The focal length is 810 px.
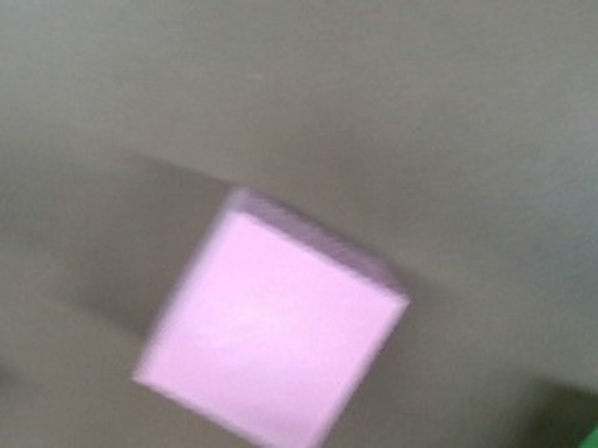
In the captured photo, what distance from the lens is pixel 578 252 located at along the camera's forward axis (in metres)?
0.313

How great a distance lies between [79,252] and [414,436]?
0.152m

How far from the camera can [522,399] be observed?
1.062 ft

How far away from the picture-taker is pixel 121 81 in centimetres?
29.2

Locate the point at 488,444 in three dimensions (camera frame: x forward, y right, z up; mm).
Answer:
(327, 76, -89)

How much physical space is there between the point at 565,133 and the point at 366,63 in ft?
0.256

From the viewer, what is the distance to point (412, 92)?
0.298 metres

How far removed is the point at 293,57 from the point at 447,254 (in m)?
0.094

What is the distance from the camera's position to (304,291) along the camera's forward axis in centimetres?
24.8

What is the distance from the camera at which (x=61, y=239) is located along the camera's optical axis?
30.1 centimetres

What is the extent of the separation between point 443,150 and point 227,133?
80 mm

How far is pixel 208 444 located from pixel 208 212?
0.095 meters

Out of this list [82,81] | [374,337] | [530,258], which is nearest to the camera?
[374,337]

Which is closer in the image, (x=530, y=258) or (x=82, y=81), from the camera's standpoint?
(x=82, y=81)

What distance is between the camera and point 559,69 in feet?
0.983

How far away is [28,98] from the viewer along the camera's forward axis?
0.291 metres

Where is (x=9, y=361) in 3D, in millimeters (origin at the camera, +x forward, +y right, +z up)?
(309, -115, -55)

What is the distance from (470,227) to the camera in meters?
0.309

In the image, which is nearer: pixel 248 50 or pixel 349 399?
pixel 248 50

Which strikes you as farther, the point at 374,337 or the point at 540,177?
the point at 540,177

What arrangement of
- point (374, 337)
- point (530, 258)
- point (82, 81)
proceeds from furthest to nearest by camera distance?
point (530, 258)
point (82, 81)
point (374, 337)

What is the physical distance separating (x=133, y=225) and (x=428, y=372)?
0.422ft

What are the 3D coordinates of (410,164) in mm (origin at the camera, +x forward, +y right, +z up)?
(303, 41, 22)
